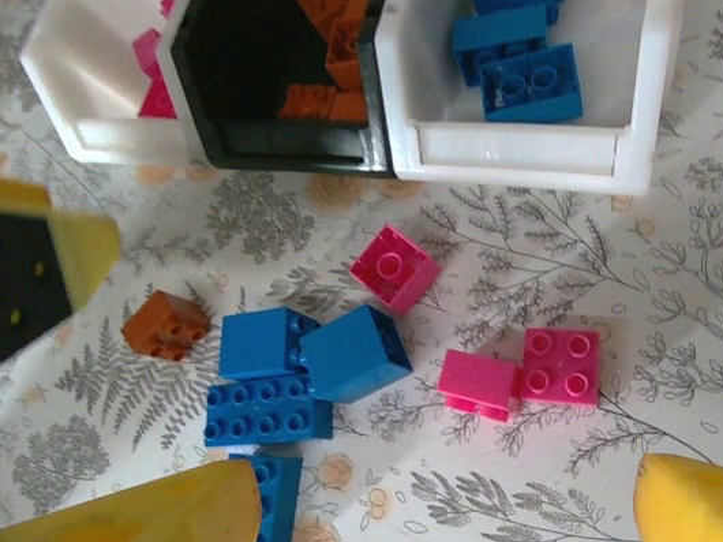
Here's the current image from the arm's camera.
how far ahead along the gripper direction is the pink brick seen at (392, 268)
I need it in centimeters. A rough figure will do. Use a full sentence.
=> The approach depth from the fingertips to the pink brick seen at (392, 268) is about 17 centimeters.
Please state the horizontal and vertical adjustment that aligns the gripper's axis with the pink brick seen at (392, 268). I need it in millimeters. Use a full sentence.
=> The alignment correction needed for the pink brick seen at (392, 268) in the gripper frame is 24 millimeters left and 34 millimeters down.
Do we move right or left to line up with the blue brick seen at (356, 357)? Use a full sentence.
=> Relative to the gripper, the blue brick seen at (356, 357) is on the left.
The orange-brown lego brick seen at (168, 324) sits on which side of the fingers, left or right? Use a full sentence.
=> To center on the orange-brown lego brick seen at (168, 324), the arm must translate left.
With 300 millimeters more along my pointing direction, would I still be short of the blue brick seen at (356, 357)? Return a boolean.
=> False
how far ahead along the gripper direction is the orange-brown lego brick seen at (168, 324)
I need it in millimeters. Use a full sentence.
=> Looking down the gripper's axis, the fingertips are behind the orange-brown lego brick seen at (168, 324) by 182 millimeters.
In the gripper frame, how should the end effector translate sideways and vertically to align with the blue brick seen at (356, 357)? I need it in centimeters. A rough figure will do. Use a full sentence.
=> To line the gripper up with the blue brick seen at (356, 357) in its own frame, it should move 4 centimeters left and 6 centimeters down.
